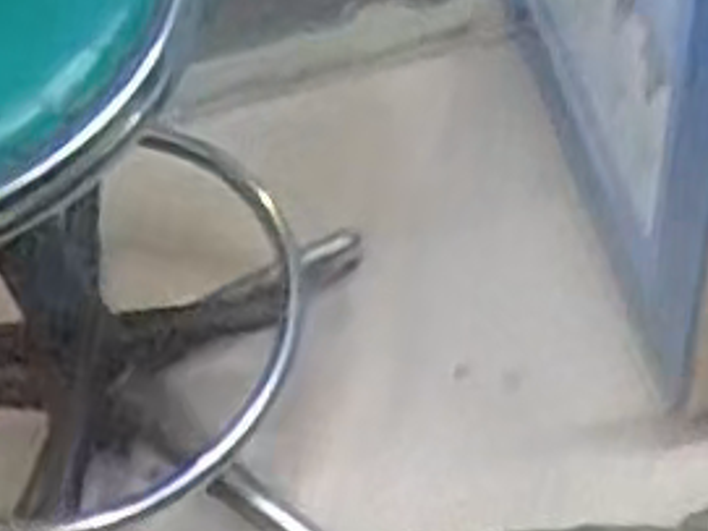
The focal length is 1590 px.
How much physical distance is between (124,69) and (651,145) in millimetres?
421

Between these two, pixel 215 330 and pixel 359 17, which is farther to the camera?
pixel 359 17

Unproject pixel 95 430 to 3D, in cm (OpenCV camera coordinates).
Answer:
(-20.3, 12.9, 125.6)

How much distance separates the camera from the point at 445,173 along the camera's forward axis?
1526mm

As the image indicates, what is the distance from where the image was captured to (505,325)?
56.21 inches

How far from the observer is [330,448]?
4.235 feet

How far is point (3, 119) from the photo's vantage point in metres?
0.800

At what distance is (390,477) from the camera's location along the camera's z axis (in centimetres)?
128.9

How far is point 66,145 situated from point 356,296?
0.621m

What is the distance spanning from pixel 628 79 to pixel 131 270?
1.972 ft

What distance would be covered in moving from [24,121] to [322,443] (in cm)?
55.6

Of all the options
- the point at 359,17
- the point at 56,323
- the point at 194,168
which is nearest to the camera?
the point at 56,323

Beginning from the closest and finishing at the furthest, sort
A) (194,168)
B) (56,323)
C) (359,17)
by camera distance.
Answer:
(56,323)
(194,168)
(359,17)

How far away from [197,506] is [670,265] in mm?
406

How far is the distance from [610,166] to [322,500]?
345 mm

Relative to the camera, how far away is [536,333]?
4.683 feet

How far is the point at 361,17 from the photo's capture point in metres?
1.607

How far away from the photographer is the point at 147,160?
4.521 feet

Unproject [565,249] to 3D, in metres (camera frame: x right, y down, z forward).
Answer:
(0.198, -0.015, 1.487)

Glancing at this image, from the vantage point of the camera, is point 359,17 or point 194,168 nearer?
point 194,168

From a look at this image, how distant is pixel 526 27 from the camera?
153.1 centimetres

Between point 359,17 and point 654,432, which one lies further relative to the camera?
point 359,17

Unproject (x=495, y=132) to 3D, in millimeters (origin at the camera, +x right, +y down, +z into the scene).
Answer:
(138, -131, 1553)
